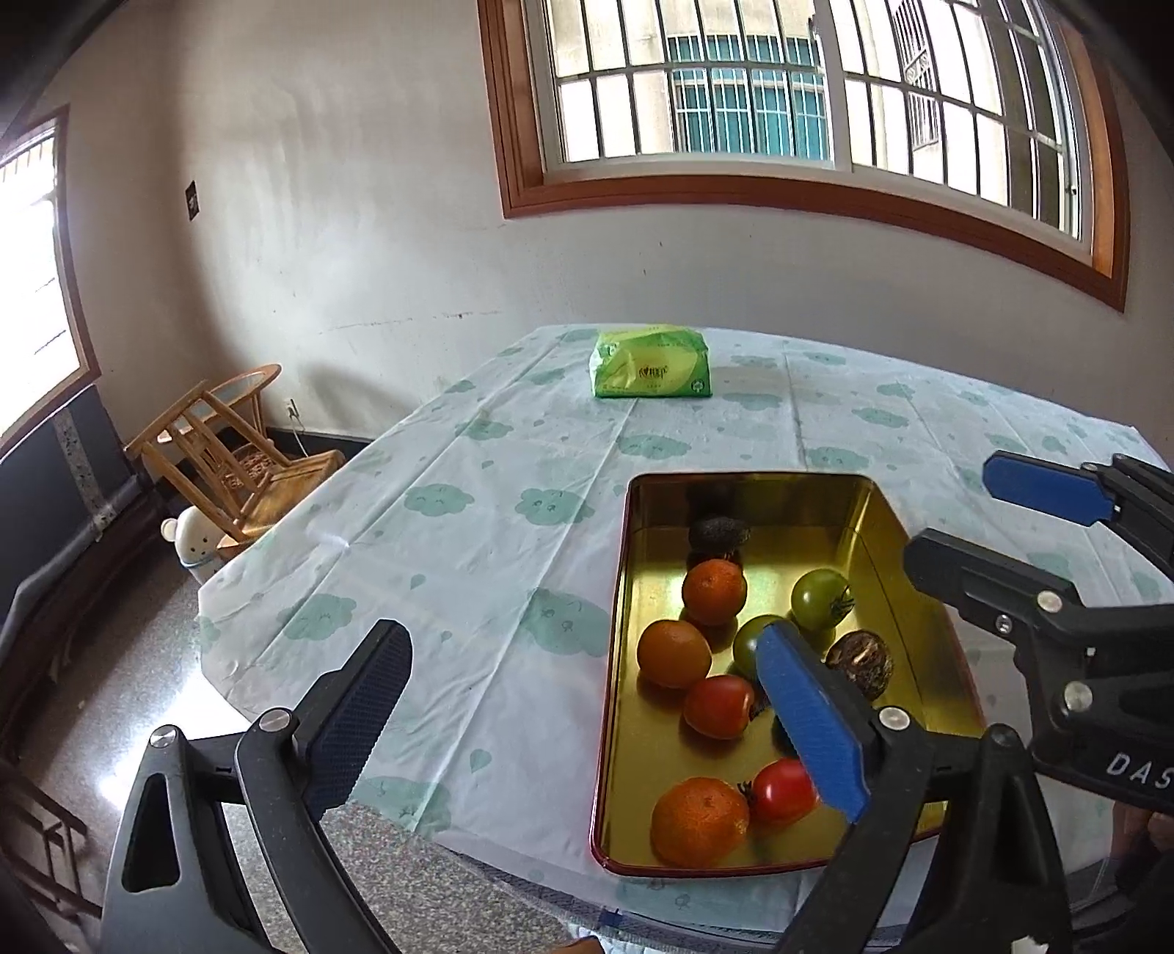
A robot ignoring depth compares the image sizes of the green tissue pack at pixel (658,359) and the red tomato at pixel (719,704). Would it underestimate or overestimate the true size of the red tomato at pixel (719,704) relative to the green tissue pack at pixel (658,359)? overestimate
Photographed from the same distance, which would take up fewer pixels in the image, the green tissue pack at pixel (658,359) or the orange at pixel (703,816)? the orange
Would a hand coming straight in from the right edge of the frame pass the green tissue pack at pixel (658,359)'s horizontal position before reaching the dark wrinkled fruit at pixel (862,654)'s? no
Moving at the same steady speed straight from the camera, which could the gripper reach last, the red tomato at pixel (719,704) or the green tissue pack at pixel (658,359)? the green tissue pack
From the camera's view, a person staring at the green tissue pack at pixel (658,359) hears 'look at the dark wrinkled fruit at pixel (862,654)'. Which way do they turn, left or right? right
